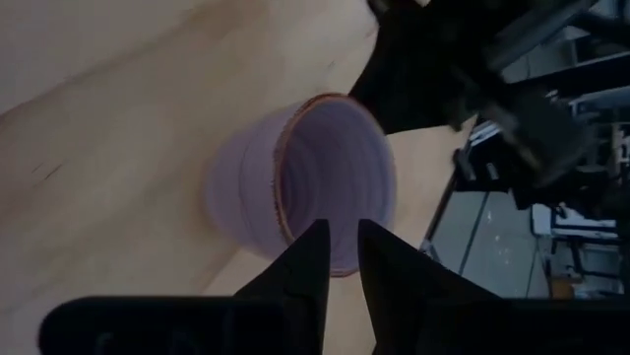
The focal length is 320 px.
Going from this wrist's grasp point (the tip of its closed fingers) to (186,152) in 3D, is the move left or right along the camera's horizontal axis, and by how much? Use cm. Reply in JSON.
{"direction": "left", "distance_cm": 9.7}

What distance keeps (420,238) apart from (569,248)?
169.52 inches

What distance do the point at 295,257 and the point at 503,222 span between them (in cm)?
360.0

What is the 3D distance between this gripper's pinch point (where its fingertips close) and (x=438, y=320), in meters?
0.060

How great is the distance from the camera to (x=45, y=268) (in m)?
0.159

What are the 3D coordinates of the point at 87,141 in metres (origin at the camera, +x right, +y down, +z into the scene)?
(-0.126, -0.021, 0.173)

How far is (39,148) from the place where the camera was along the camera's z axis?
6.26 inches

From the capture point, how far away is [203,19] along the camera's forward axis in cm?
22.1

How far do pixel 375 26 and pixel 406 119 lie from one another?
0.211m

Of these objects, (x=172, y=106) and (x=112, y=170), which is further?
(x=172, y=106)

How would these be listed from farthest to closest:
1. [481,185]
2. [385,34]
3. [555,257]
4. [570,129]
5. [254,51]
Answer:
1. [555,257]
2. [481,185]
3. [254,51]
4. [385,34]
5. [570,129]

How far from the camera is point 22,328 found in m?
0.153

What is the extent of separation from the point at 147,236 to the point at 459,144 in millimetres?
478

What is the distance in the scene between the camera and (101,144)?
177 millimetres

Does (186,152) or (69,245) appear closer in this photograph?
(69,245)

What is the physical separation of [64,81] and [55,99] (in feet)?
0.035

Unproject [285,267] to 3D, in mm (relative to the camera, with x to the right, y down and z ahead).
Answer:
(-7, 19, 70)

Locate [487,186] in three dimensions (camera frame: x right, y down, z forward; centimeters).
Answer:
(38.7, 1.4, 72.1)

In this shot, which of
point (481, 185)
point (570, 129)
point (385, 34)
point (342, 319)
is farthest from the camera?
point (481, 185)

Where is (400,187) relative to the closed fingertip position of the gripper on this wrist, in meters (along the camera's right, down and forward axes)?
(0.091, -0.010, 0.279)

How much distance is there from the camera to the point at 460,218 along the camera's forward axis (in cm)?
246.8

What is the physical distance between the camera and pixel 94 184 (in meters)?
0.174

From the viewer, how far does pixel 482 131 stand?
55.8 centimetres

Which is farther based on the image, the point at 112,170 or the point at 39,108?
the point at 112,170

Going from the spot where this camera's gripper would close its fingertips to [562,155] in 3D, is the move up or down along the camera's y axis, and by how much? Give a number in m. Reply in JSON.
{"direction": "up", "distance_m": 0.031}

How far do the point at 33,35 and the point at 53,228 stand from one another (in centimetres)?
9.7

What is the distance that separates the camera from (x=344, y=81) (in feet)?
1.060
